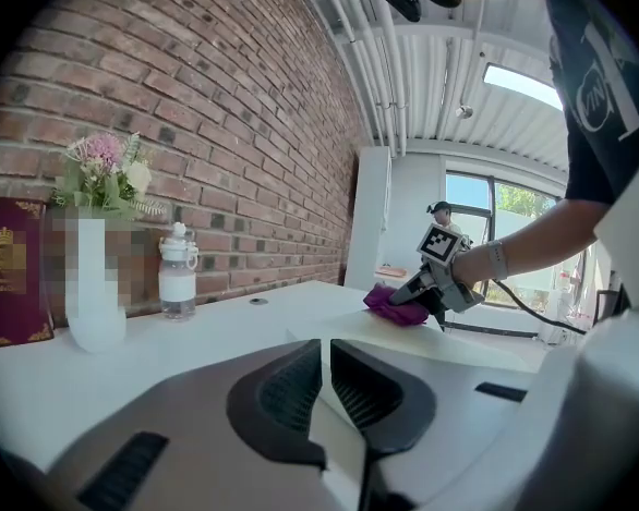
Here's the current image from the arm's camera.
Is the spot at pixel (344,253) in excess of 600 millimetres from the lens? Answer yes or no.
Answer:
Yes
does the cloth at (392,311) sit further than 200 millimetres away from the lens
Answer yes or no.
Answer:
Yes
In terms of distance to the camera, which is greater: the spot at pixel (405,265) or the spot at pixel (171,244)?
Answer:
The more distant is the spot at pixel (405,265).
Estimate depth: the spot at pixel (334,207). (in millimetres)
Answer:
Looks like 1163 millimetres.
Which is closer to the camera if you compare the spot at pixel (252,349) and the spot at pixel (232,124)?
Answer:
Should be the spot at pixel (252,349).
